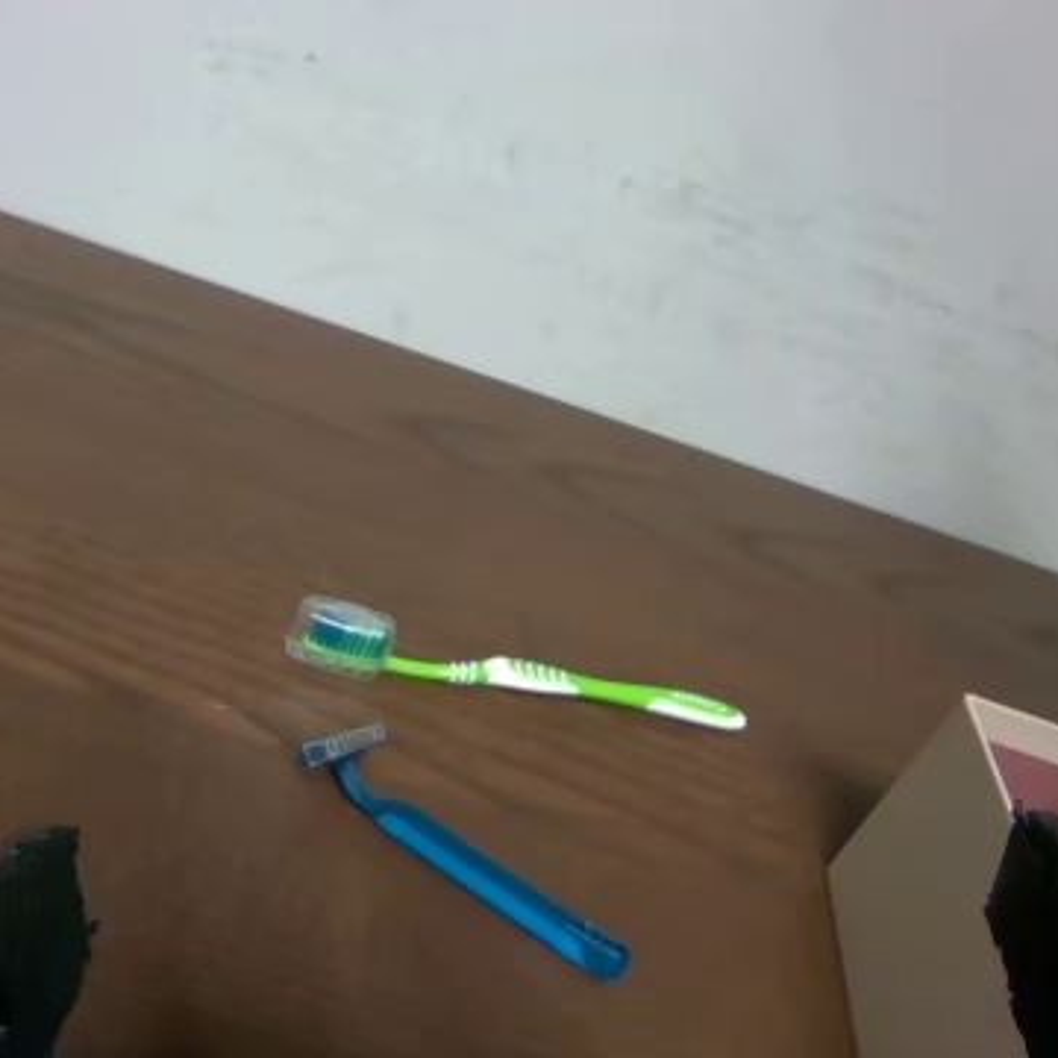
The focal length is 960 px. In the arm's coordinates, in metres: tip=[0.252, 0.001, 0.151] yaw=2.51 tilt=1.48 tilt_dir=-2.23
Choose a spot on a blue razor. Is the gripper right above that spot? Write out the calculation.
Blue razor: at (568, 936)
Going straight down, the gripper lands: below the picture
Error right in the picture: about 0.073 m
Error up in the picture: about 0.114 m
Picture right, in the arm's axes = (cos(yaw), sin(yaw)) = (cos(2.51), sin(2.51)) = (-0.807, 0.590)
Picture up, in the arm's axes = (-sin(yaw), cos(yaw)) = (-0.590, -0.807)
Move = error right * picture right + error up * picture up = 0.073 * (-0.807, 0.590) + 0.114 * (-0.590, -0.807) = (-0.126, -0.049) m
Target = tip + move = (0.252, 0.001) + (-0.126, -0.049) = (0.126, -0.048) m
Length of the move = sqrt((-0.126)^2 + (-0.049)^2) = 0.135 m
Lined up (within 0.02 m)? 0.135 >= 0.02, so no
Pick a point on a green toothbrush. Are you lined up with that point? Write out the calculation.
Green toothbrush: at (342, 633)
Going straight down, the gripper lands: below the picture
Error right in the picture: about -0.015 m
Error up in the picture: about 0.208 m
Picture right, in the arm's axes = (cos(yaw), sin(yaw)) = (cos(2.51), sin(2.51)) = (-0.807, 0.590)
Picture up, in the arm's axes = (-sin(yaw), cos(yaw)) = (-0.590, -0.807)
Move = error right * picture right + error up * picture up = -0.015 * (-0.807, 0.590) + 0.208 * (-0.590, -0.807) = (-0.111, -0.177) m
Target = tip + move = (0.252, 0.001) + (-0.111, -0.177) = (0.141, -0.176) m
Length of the move = sqrt((-0.111)^2 + (-0.177)^2) = 0.209 m
Lined up (within 0.02 m)? 0.209 >= 0.02, so no
